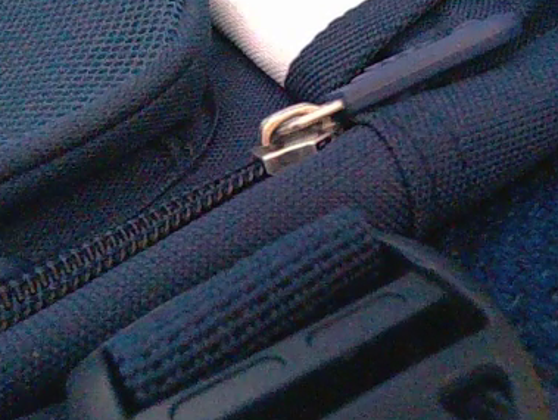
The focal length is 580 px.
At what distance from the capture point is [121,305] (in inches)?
4.24

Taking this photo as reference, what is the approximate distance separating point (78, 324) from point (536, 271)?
0.086 m

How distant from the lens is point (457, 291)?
0.079 metres

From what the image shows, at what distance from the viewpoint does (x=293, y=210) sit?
0.380 ft

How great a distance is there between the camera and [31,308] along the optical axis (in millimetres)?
110

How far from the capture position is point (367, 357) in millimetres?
76

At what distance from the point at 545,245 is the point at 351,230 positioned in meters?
0.045

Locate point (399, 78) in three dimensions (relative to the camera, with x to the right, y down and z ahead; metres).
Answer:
(0.028, -0.030, 0.131)

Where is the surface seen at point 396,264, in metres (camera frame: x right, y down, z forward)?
(0.019, 0.009, 0.092)

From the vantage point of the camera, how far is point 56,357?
0.105m

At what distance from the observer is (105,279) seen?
0.362 ft

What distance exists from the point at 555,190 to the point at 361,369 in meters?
0.073

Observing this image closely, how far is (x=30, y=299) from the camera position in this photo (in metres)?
0.111

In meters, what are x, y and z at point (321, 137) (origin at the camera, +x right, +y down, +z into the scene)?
(0.010, -0.016, 0.128)

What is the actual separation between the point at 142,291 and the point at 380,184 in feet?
0.167

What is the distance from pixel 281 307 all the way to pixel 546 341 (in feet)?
0.158

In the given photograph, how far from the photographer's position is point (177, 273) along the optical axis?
11.1 cm
